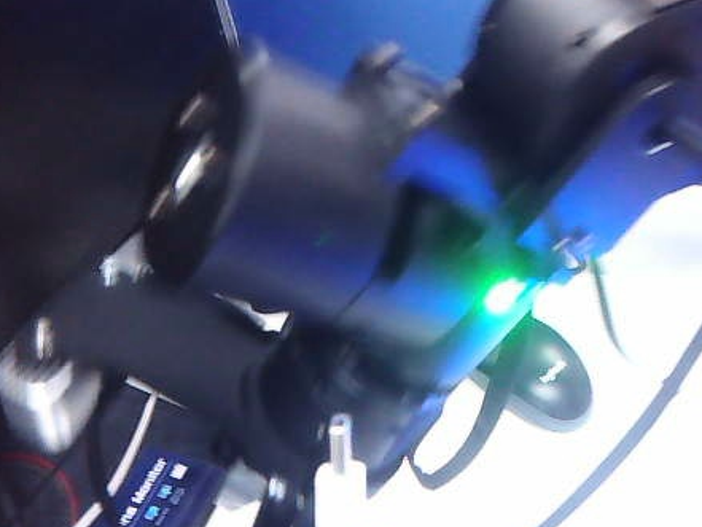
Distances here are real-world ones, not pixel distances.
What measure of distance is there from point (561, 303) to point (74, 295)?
0.375 metres

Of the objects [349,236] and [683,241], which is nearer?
[349,236]

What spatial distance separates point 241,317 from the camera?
10.47 inches

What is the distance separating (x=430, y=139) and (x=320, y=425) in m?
0.106

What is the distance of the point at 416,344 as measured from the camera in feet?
0.671

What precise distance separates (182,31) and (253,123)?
329 millimetres

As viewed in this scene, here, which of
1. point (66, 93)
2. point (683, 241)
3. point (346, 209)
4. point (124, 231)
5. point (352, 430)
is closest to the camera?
point (346, 209)

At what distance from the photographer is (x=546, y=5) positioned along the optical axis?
172 mm

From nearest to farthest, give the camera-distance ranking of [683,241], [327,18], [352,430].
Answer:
[352,430] → [683,241] → [327,18]

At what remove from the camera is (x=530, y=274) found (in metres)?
0.193

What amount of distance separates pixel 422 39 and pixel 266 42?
17.7 cm

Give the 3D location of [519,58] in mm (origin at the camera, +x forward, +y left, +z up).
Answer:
(176, -42, 51)

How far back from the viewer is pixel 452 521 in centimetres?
42.9

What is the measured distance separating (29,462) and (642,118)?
18.16 inches

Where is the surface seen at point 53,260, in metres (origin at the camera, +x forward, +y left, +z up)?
(0.397, 0.156, 0.002)

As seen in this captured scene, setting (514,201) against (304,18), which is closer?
(514,201)

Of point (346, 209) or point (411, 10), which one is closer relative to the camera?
point (346, 209)

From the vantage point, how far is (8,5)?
333mm

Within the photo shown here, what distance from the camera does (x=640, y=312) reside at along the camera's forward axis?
52.5 centimetres

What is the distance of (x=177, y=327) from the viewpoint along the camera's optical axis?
0.836 feet

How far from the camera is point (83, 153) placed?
1.306 ft

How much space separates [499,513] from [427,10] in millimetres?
449

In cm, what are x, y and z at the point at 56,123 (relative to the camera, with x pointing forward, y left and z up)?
(37.4, 14.5, 7.0)
